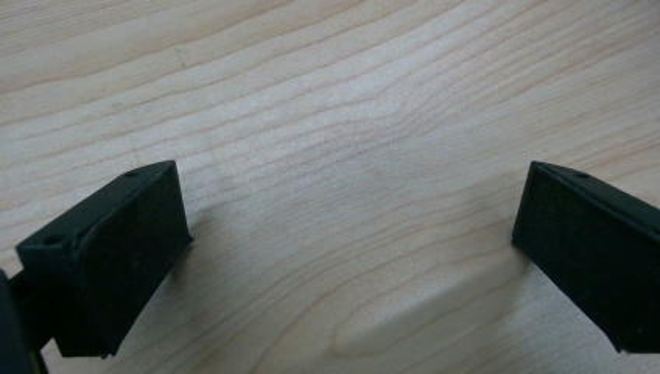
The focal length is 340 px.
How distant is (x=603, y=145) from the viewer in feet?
0.383

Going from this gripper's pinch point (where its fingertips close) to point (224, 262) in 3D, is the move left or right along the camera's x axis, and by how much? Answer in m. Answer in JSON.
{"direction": "left", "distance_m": 0.036}

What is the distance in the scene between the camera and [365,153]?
0.113 meters

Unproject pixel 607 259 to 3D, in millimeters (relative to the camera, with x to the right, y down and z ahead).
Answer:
(56, 15, 67)

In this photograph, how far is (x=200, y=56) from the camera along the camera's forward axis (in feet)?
0.402

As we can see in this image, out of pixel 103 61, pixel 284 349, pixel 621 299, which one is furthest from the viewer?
pixel 103 61

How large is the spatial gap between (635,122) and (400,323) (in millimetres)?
111

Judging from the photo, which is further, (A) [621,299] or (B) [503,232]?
(B) [503,232]

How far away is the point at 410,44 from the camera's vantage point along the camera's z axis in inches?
5.04

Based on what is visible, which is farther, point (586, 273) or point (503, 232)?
point (503, 232)

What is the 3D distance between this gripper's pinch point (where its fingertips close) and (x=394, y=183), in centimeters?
1.7

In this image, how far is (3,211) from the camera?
0.101 meters

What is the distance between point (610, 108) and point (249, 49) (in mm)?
134

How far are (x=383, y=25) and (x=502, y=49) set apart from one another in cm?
4.6

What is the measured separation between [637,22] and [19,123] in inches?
9.16

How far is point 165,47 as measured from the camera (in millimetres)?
123

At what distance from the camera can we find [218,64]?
0.122m

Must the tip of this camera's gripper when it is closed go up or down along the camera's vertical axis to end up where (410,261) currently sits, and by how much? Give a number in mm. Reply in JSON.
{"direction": "down", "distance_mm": 27}

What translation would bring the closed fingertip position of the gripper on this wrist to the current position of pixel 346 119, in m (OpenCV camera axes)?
(0.001, -0.019, 0.009)

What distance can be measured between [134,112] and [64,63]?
1.35 inches

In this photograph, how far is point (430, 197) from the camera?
0.109 metres

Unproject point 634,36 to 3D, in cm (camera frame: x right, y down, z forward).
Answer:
(12.1, -6.0, 13.4)

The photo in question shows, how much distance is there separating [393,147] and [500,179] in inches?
1.46

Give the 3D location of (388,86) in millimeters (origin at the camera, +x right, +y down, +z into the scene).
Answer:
(21, -36, 121)

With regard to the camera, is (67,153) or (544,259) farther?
(67,153)

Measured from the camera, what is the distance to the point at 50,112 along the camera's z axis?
112mm

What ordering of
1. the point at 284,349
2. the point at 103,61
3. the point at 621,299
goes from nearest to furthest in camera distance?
the point at 621,299, the point at 284,349, the point at 103,61
